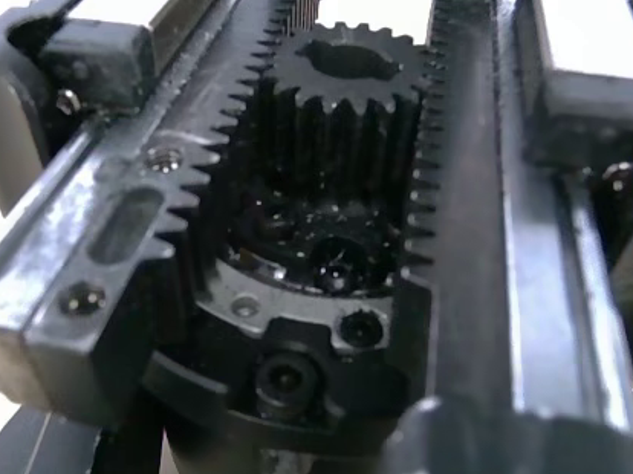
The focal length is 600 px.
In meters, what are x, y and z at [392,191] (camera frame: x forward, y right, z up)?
(0.074, 0.009, 0.005)

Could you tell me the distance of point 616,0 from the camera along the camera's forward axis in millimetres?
68

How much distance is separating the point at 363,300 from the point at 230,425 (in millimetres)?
18

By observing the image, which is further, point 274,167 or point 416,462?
point 274,167

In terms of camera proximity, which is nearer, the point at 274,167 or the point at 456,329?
the point at 456,329

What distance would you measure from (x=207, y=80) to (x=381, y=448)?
0.04 meters

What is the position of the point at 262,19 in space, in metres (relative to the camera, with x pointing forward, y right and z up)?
(0.071, -0.006, 0.025)

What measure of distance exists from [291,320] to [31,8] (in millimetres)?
41

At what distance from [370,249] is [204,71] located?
0.03 m

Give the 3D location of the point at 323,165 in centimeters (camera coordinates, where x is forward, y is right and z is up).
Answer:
(7.2, 0.1, 0.8)

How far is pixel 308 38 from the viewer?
0.07 metres

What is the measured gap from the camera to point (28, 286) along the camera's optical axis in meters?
0.05

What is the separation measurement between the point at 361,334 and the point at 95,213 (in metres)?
0.03

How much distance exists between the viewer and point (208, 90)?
0.06m

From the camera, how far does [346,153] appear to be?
0.234 feet

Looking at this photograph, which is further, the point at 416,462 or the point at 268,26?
the point at 268,26

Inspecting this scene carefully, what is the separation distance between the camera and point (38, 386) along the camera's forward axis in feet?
0.17

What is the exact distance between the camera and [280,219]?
71 mm

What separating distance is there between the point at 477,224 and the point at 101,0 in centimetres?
4.4

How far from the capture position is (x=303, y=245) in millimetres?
70

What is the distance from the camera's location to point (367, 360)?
0.194ft
